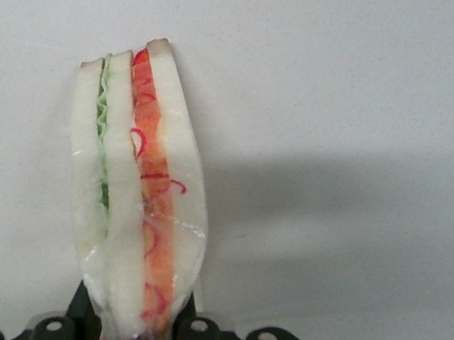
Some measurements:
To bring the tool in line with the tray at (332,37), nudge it right.
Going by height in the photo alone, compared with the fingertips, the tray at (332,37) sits higher.
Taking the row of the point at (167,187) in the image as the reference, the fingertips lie below it.
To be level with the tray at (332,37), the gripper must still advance 5.4 cm.
